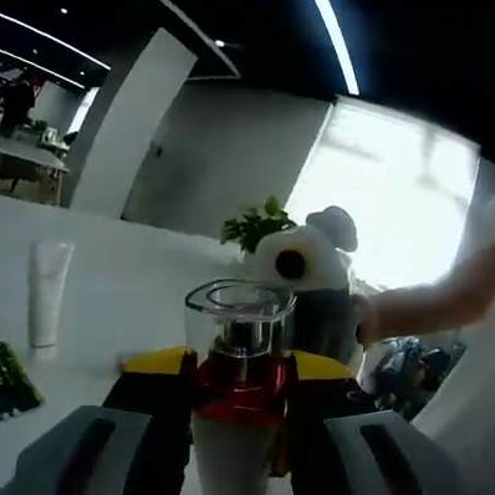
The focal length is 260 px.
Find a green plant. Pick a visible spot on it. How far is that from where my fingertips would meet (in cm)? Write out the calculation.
Where the fingertips would meet: at (237, 332), depth ≈ 12.4 cm
Green plant: at (253, 225), depth ≈ 114.4 cm
Forward = object depth − fingertip depth = 114.4 − 12.4 = 102.0 cm
Right of the fingertips ≈ 4.8 cm
Down from the fingertips ≈ -7.4 cm
Straight-line distance = √(forward² + right² + down²) = √(102.0² + 4.8² + (-7.4)²) = 102.4 cm
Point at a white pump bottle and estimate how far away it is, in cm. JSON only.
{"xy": [236, 325], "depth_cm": 8.7}
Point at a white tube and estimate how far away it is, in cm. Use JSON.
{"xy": [50, 291], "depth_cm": 24.7}
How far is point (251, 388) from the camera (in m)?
0.086
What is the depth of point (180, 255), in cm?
107.0
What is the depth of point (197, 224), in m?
3.040
